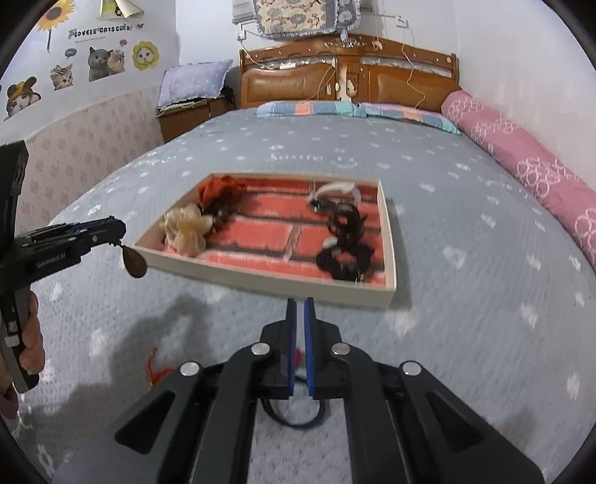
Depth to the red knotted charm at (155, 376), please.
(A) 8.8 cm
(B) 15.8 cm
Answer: B
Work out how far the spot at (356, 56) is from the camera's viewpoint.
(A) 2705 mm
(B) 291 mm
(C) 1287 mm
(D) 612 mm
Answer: C
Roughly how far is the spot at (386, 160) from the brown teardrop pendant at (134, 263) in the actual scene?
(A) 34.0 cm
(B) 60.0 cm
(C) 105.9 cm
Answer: B
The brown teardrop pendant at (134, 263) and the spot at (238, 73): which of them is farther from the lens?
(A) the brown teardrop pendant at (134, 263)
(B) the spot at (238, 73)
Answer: B
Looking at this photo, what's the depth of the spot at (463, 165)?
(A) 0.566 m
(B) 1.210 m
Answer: A
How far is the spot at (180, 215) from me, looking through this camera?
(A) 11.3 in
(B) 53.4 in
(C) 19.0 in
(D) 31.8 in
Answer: A
